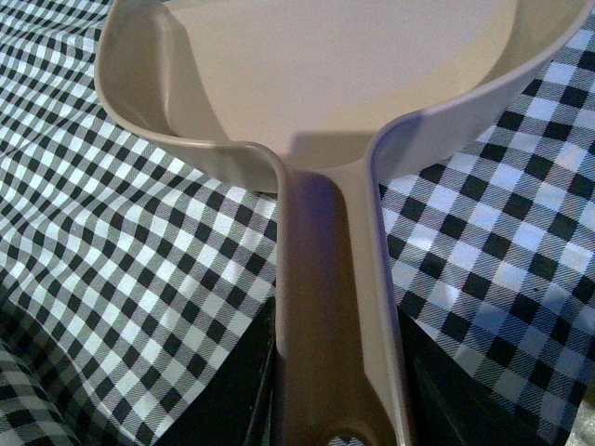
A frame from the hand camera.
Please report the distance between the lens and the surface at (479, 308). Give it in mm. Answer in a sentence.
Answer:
In camera coordinates, the surface at (479, 308) has a depth of 161 mm.
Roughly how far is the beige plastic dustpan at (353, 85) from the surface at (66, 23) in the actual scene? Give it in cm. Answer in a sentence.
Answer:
In the real scene, the beige plastic dustpan at (353, 85) and the surface at (66, 23) are separated by 31.1 cm, point to point.
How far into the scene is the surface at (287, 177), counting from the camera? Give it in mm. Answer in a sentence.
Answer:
From the lens, the surface at (287, 177) is about 104 mm away.
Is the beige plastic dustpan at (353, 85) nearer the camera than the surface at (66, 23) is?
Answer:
Yep
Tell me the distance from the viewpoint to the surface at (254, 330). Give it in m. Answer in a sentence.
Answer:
In camera coordinates, the surface at (254, 330) has a depth of 0.084 m.
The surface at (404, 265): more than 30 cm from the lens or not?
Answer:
Nope
